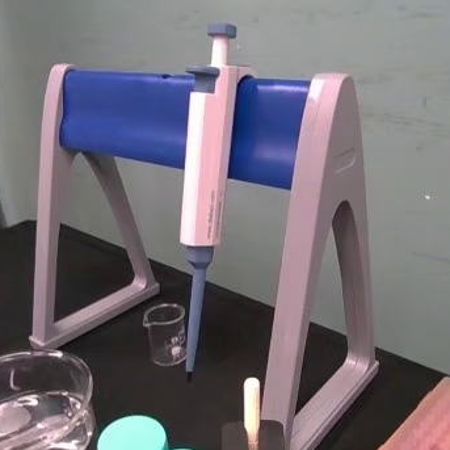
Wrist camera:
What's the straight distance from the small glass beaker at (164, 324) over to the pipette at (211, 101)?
roughly 9 inches
